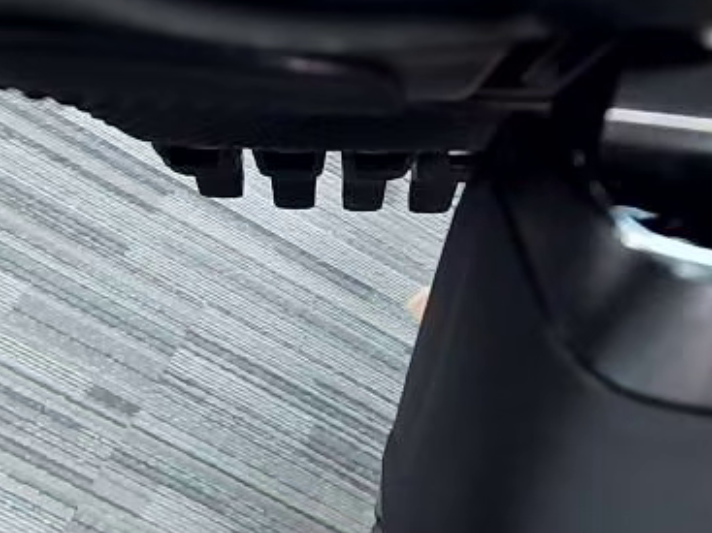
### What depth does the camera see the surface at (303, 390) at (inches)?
About 23 in

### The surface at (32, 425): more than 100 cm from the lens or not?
No

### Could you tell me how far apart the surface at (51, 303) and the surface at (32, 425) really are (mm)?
About 110 mm

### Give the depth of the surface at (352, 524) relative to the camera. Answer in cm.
About 57 cm

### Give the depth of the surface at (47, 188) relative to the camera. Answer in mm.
About 559 mm

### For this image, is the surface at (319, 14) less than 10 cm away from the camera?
Yes

